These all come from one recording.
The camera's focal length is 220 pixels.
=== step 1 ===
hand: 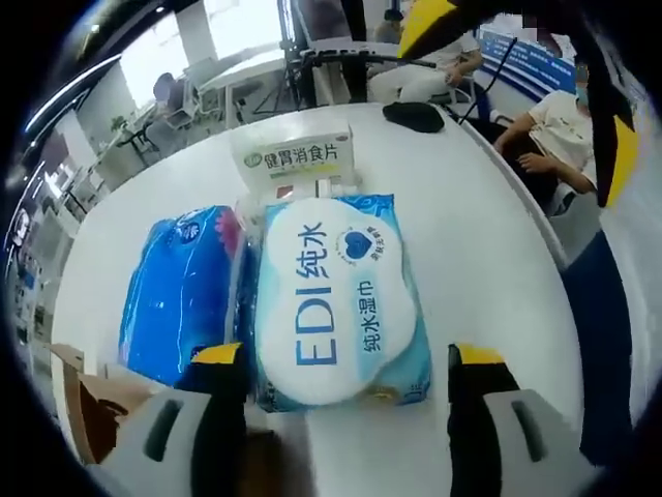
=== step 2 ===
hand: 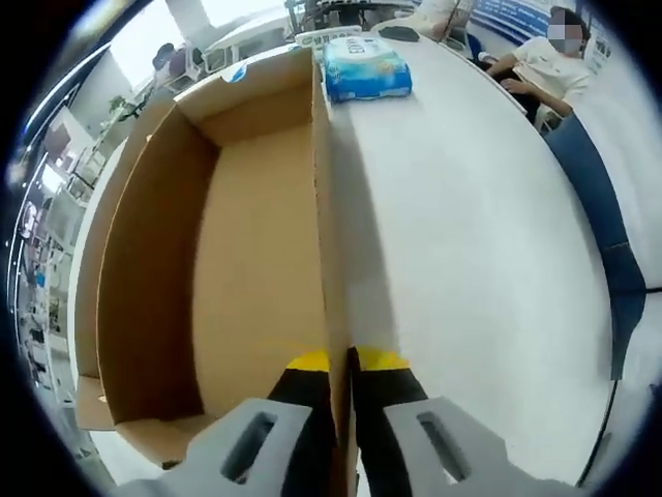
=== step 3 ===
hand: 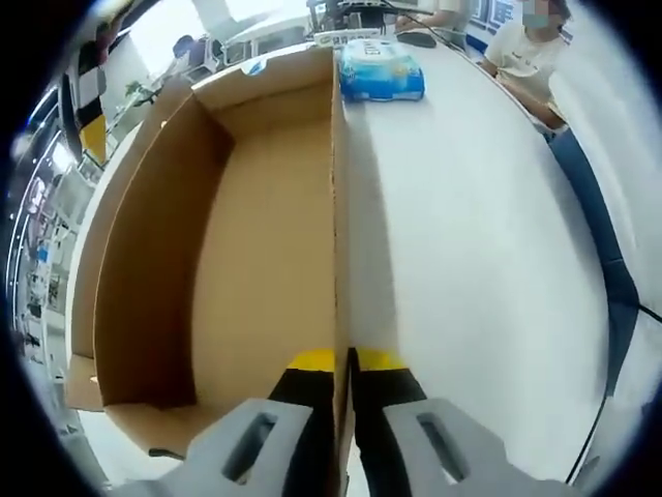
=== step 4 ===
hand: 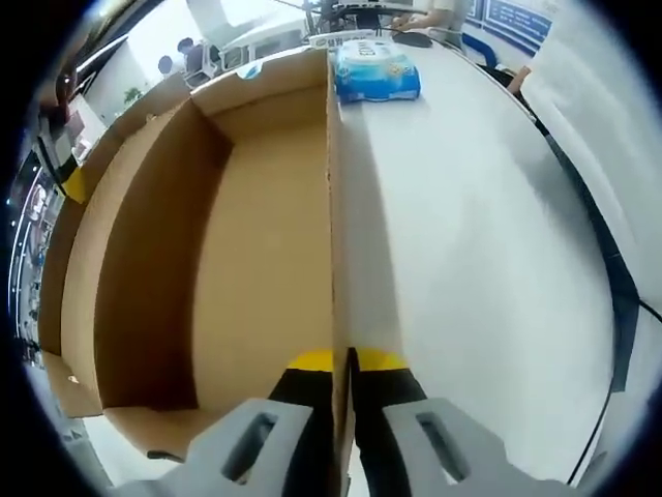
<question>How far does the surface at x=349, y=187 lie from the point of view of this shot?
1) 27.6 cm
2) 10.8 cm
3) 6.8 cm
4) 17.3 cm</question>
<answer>4)</answer>
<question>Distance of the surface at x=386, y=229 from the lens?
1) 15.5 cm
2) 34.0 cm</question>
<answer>1)</answer>
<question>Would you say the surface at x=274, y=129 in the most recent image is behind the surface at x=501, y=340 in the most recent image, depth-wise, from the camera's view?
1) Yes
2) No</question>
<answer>1)</answer>
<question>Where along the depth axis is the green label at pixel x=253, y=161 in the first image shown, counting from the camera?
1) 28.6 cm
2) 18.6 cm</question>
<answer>2)</answer>
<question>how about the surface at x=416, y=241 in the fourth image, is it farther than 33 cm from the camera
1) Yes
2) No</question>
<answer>2)</answer>
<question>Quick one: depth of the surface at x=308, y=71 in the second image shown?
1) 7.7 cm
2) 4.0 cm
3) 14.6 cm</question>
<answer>3)</answer>
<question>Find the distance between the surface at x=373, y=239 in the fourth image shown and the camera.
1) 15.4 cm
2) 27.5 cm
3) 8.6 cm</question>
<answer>1)</answer>
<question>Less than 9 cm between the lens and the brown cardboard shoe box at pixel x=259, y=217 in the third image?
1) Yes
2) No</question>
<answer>2)</answer>
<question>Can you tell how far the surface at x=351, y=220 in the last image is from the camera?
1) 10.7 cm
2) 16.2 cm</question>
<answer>2)</answer>
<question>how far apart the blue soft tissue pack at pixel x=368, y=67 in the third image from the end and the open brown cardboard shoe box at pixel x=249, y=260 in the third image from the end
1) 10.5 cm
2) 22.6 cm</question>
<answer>2)</answer>
